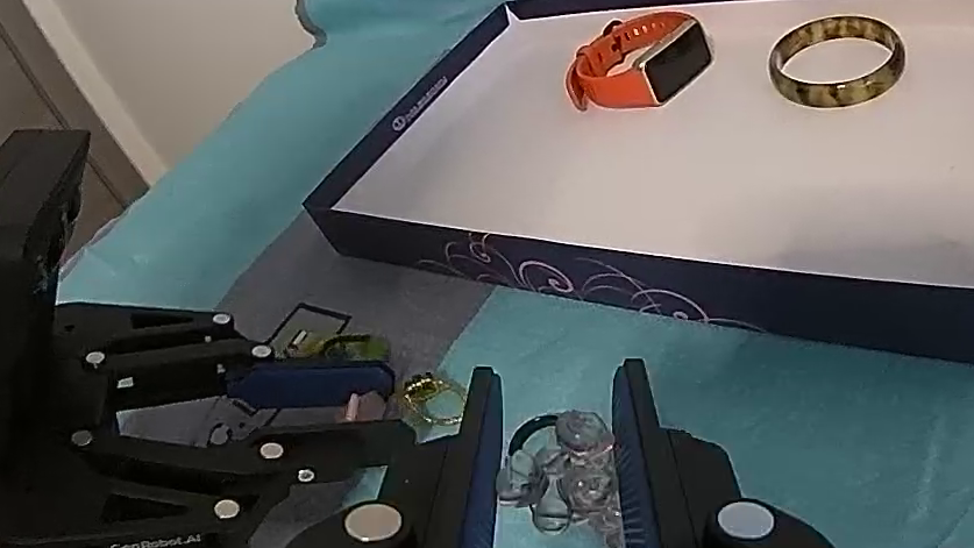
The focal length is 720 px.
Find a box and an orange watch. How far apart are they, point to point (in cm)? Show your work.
Box: pixel (880, 225), depth: about 22.1 cm
Orange watch: pixel (640, 62), depth: about 31.3 cm
Difference in the image plane: about 10.0 cm
Depth difference = 31.3 - 22.1 = 9.2 cm
Straight-line distance = sqrt(difference in the image plane^2 + depth difference^2) = sqrt(10.0^2 + 9.2^2) = 13.6 cm
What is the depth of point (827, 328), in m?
0.191
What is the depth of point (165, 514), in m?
0.163
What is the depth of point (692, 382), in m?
0.208
